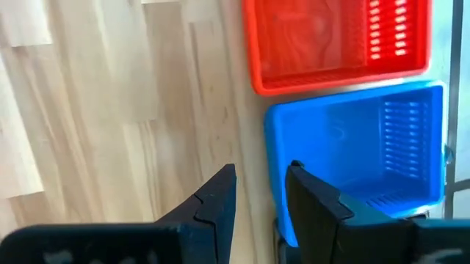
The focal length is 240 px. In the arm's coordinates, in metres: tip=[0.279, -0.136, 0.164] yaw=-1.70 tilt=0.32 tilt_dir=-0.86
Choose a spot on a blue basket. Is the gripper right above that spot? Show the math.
Blue basket: at (360, 158)
Spot straight below the gripper: (215, 130)
Offset right in the picture ≈ 0.193 m
Offset up in the picture ≈ -0.041 m
Picture right, in the arm's axes = (cos(yaw), sin(yaw)) = (cos(-1.70), sin(-1.70)) = (-0.129, -0.992)
Picture up, in the arm's axes = (-sin(yaw), cos(yaw)) = (0.992, -0.129)
Move = offset right * picture right + offset up * picture up = 0.193 * (-0.129, -0.992) + (-0.041) * (0.992, -0.129) = (-0.066, -0.186) m
Target = tip + move = (0.279, -0.136) + (-0.066, -0.186) = (0.213, -0.322) m
Length of the move = sqrt((-0.066)^2 + (-0.186)^2) = 0.197 m
Lined up (within 0.02 m)? 0.197 >= 0.02, so no
